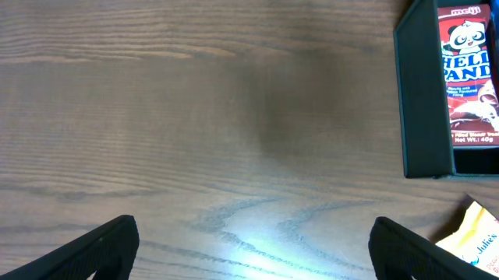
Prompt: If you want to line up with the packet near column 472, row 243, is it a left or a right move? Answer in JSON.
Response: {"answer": "right"}

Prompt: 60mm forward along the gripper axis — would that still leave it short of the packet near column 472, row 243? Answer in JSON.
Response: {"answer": true}

